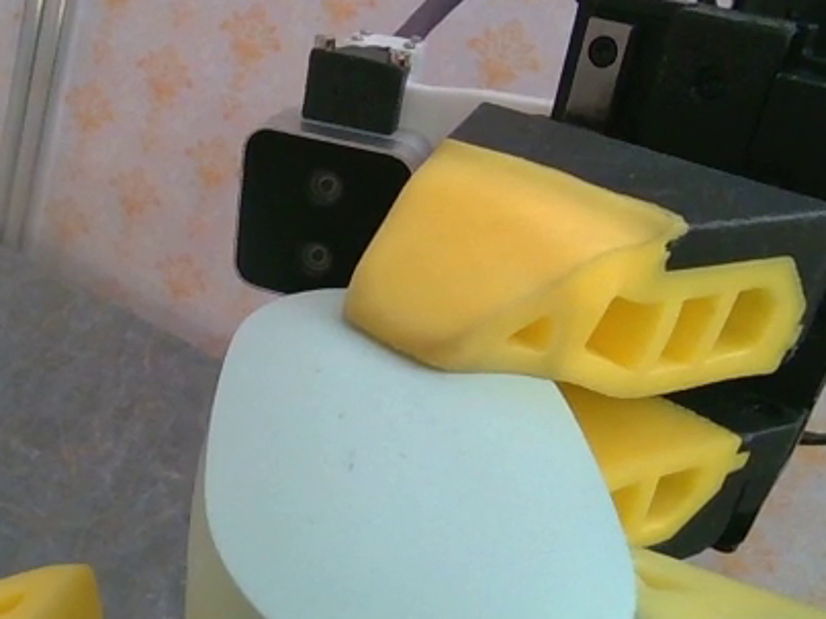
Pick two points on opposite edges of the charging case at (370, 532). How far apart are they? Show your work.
Actual size ≈ 3.8 cm
Edge pixels: (191, 532), (620, 532)
Size in the image = 620 - 191 = 429 px
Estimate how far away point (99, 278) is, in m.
0.848
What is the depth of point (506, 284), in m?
0.087
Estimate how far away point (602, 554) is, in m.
0.069
